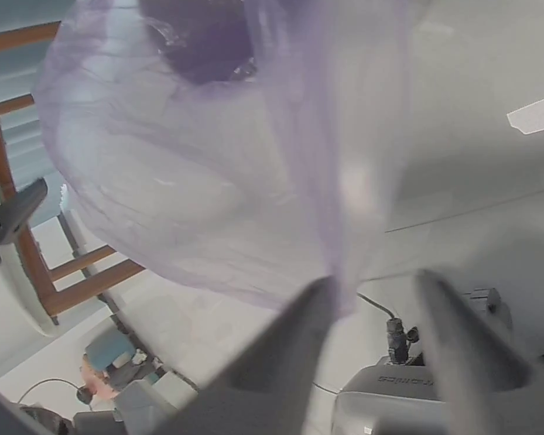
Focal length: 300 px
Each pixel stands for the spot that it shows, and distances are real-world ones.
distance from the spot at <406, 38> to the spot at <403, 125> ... 11 cm
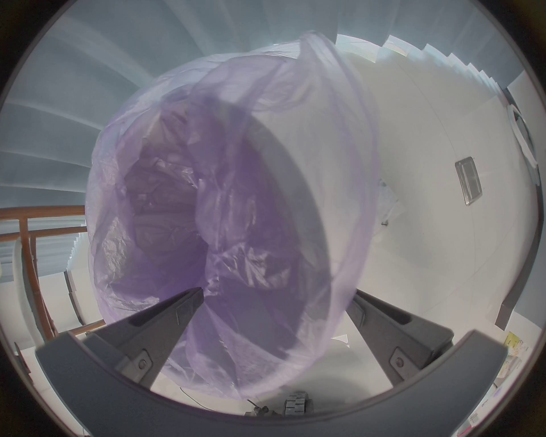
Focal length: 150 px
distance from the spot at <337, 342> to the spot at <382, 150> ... 44 cm
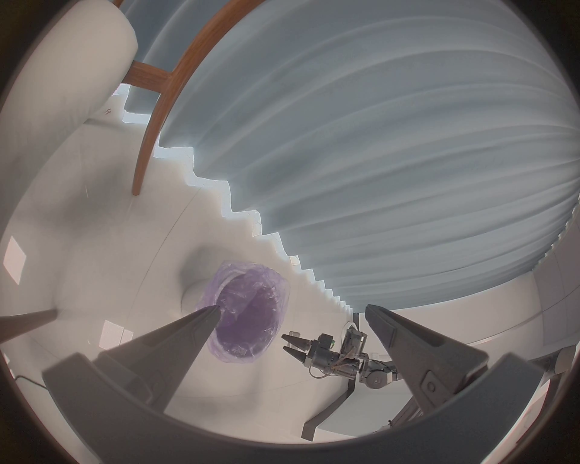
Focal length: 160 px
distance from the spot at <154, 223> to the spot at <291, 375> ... 104 cm
